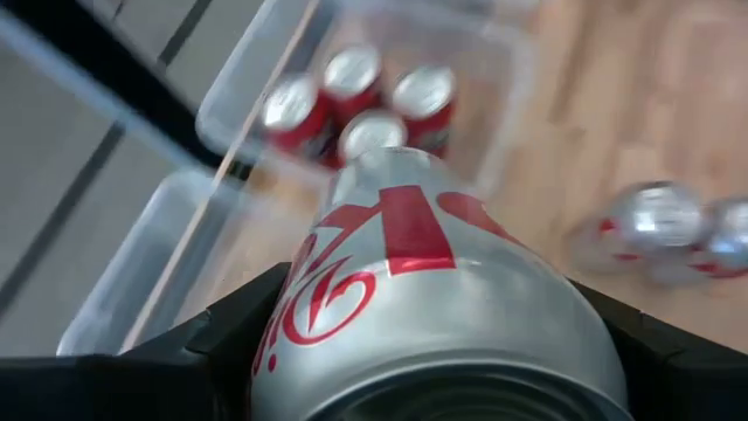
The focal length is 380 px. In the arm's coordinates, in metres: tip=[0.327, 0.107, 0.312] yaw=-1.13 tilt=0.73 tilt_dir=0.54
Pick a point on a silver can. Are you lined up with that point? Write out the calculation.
Silver can: at (433, 316)
Spot straight below the gripper: (412, 280)
Error right in the picture ≈ 0.003 m
Error up in the picture ≈ -0.016 m
Picture right, in the arm's axes = (cos(yaw), sin(yaw)) = (cos(-1.13), sin(-1.13)) = (0.427, -0.904)
Picture up, in the arm's axes = (-sin(yaw), cos(yaw)) = (0.904, 0.427)
Move = error right * picture right + error up * picture up = 0.003 * (0.427, -0.904) + (-0.016) * (0.904, 0.427) = (-0.013, -0.010) m
Goal = tip + move = (0.327, 0.107) + (-0.013, -0.010) = (0.314, 0.097) m
Length of the move = sqrt((-0.013)^2 + (-0.010)^2) = 0.016 m
Lined up (within 0.02 m)? 0.016 < 0.02, so yes
